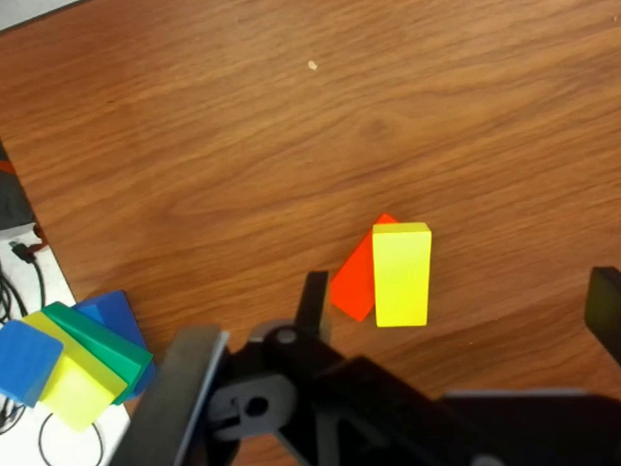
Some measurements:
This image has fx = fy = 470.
The picture puts the table at pixel (528, 173) at a depth of 0.28 metres.
Width-wise, the yellow block at pixel (402, 279) comes in at 0.03 metres.
The distance from the camera to the yellow block at pixel (402, 279) comes out to 0.25 metres.
